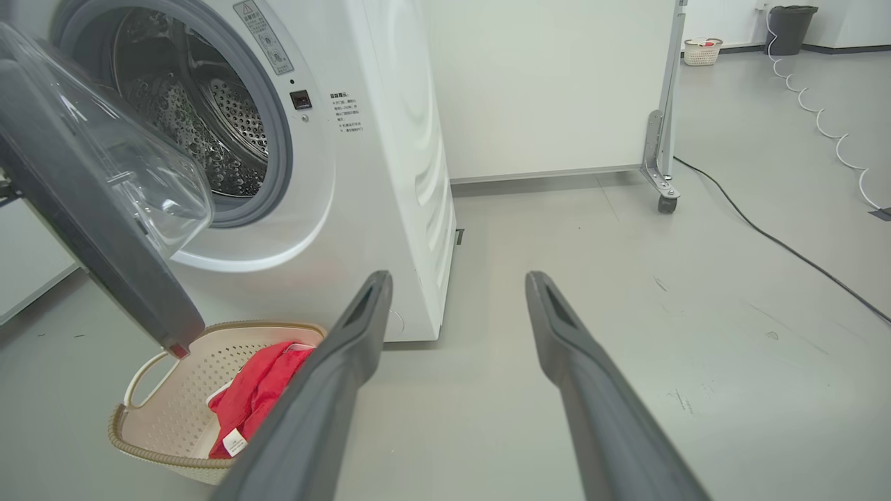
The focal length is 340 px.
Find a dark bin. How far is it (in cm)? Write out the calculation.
Position in the image: (790, 18)
Opposite edges: (769, 27), (805, 32)
Apparent size = √((805 - 769)² + (32 - 27)²) = 36 px
Real size ≈ 18.7 cm
Distance = focal length × real size / apparent size = 340 × 18.7 / 36 = 176.6 cm
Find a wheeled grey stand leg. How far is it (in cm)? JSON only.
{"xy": [660, 141], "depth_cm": 89.4}
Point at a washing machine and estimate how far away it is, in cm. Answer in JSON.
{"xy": [280, 85], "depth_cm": 38.6}
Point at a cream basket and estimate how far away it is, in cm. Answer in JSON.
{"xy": [162, 428], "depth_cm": 48.0}
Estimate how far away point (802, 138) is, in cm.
107.5
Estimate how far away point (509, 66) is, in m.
0.833
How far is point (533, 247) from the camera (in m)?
0.829
